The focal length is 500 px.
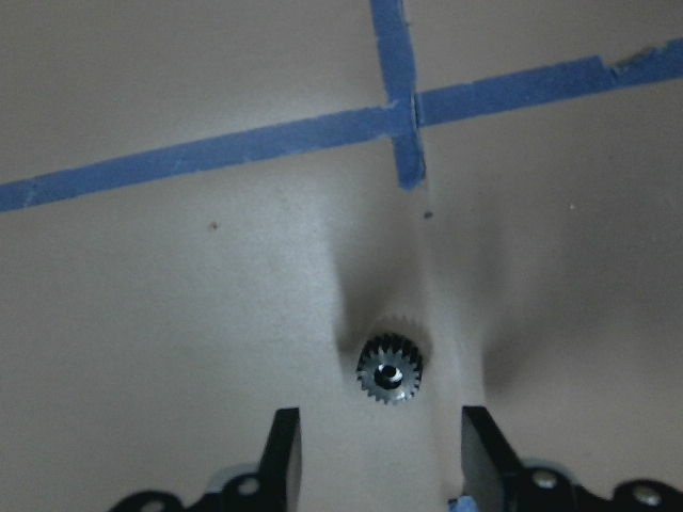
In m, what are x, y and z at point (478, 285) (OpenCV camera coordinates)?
(0.043, 0.009, 0.160)

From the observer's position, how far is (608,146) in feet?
0.46

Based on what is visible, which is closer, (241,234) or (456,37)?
(456,37)

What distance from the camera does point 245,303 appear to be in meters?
0.18

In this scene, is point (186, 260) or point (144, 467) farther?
point (144, 467)

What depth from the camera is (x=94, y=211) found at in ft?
0.59

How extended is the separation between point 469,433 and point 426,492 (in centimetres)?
5.6

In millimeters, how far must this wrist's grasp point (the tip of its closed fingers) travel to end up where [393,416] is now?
20

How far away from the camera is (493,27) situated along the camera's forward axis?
0.14 metres

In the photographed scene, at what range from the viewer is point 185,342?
0.19 metres

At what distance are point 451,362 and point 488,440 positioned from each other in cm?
4.0

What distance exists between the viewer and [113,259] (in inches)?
7.23

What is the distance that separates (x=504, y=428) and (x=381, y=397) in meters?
0.04

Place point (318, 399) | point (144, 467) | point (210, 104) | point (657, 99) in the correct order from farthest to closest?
point (144, 467)
point (318, 399)
point (210, 104)
point (657, 99)

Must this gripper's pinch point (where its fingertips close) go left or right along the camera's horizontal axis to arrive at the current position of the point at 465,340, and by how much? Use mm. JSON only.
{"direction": "right", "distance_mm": 29}

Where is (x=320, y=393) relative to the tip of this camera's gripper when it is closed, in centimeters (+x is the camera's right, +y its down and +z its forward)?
(-2.0, -0.7, 2.3)

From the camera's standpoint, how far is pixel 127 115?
0.17 metres

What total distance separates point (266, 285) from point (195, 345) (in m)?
0.04

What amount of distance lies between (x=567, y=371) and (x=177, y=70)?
160 mm

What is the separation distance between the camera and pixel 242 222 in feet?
0.56

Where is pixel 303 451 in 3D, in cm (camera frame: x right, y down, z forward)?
(-1.5, 7.6, 19.1)

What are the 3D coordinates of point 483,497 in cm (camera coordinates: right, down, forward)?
(3.7, 6.4, 13.1)

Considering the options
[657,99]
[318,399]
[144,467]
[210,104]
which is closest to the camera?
[657,99]

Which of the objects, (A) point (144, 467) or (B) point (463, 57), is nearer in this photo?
(B) point (463, 57)

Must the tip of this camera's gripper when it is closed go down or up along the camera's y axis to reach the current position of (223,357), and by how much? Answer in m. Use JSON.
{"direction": "up", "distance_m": 0.019}

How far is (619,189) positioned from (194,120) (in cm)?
13.3

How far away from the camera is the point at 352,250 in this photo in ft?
0.54
